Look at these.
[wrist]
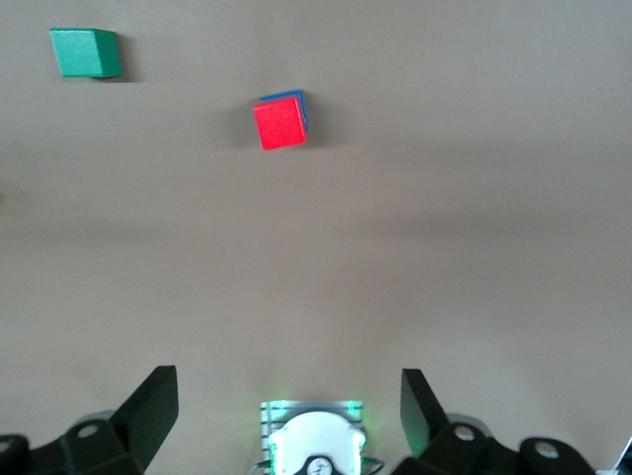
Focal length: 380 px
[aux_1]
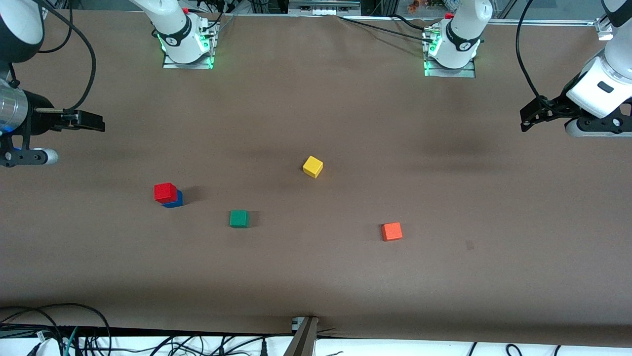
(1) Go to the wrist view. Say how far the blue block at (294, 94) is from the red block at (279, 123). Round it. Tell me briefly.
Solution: Between the blue block at (294, 94) and the red block at (279, 123), the distance is 6 centimetres.
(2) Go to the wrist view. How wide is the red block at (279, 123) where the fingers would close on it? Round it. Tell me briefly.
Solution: The breadth of the red block at (279, 123) is about 5 centimetres.
